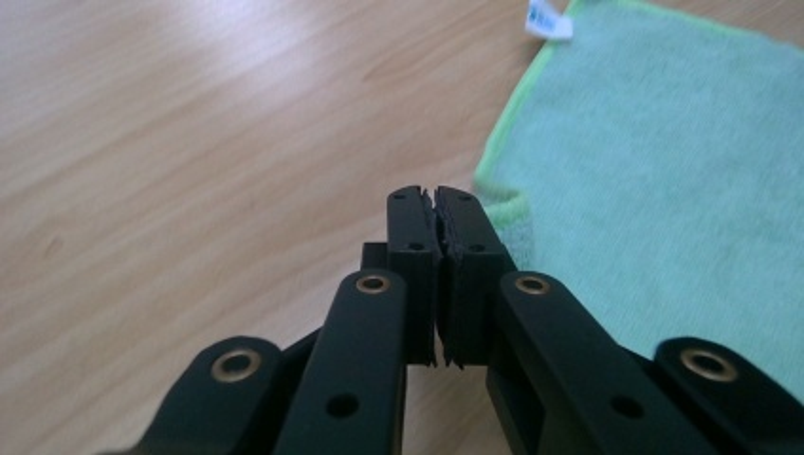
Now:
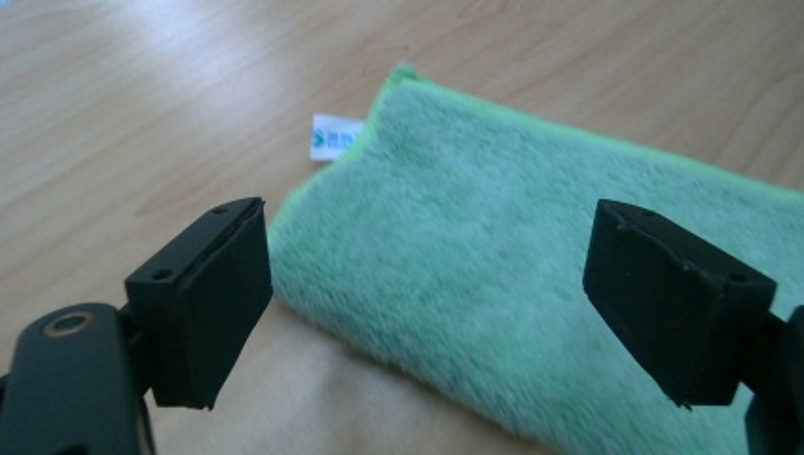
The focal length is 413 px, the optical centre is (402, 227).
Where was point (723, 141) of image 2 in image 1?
out of view
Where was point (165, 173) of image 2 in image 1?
[382, 49]
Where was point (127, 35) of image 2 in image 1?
out of view
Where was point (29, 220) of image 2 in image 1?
[273, 80]
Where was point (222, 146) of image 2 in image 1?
[428, 31]
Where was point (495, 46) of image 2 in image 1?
out of view
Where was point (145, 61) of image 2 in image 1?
out of view
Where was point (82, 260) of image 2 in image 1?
[327, 110]
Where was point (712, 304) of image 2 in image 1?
on the gripper
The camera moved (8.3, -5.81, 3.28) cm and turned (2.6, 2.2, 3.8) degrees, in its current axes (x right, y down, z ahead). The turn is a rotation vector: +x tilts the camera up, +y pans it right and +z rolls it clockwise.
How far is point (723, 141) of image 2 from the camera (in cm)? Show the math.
Same point in image 1: out of view, so can't triangulate
Depth ≈ 18.3 cm
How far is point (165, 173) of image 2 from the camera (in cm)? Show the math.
Same point in image 1: (382, 49)
Lens distortion: small
Without the rotation = (382, 49) rotated by (-2.6, -2.2, -3.8) degrees = (356, 72)
Parallax in x = 356 − 165 = 191 px
Pixels from centre = 356 − 402 = -46 px
Depth = (focal length × move right − pixels from centre × move ahead) ÷ parallax = (413 × 8.3 − (-46) × 3.28) ÷ 191 = (3427.9 − (-150.88)) ÷ 191 = 3578.78 ÷ 191 = 18.7 cm
